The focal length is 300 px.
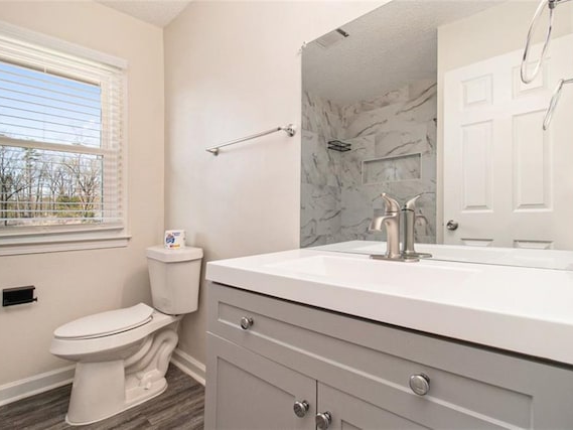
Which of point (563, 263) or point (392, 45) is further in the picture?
point (392, 45)

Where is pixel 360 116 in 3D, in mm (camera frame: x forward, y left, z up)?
(1196, -295, 395)

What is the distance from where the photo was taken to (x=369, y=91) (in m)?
1.16

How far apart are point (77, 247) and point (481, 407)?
217cm

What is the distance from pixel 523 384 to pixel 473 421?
0.10 m

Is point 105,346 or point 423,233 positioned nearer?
point 423,233

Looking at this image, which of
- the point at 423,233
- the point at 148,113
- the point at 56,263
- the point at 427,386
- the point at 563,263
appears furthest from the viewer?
the point at 148,113

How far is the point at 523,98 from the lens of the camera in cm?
84

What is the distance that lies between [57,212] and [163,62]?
129 cm

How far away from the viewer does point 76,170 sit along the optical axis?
1947mm

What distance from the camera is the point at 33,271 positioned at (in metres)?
1.77

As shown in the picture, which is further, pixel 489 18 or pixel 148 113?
pixel 148 113

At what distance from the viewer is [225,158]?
1728mm

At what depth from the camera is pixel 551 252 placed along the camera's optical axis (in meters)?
0.80

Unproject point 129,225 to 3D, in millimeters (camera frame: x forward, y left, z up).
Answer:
(2125, 1094, -70)

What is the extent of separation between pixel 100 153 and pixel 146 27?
985mm

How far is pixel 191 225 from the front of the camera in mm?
1985

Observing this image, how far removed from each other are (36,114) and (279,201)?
1.59 meters

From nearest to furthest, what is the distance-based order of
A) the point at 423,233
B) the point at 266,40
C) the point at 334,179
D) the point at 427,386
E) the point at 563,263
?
1. the point at 427,386
2. the point at 563,263
3. the point at 423,233
4. the point at 334,179
5. the point at 266,40

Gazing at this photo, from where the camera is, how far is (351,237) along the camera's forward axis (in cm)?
121

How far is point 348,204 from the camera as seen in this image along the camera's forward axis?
122cm

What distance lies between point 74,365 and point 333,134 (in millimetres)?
2064

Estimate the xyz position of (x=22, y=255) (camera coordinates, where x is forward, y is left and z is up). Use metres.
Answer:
(1.74, 1.50, -0.23)
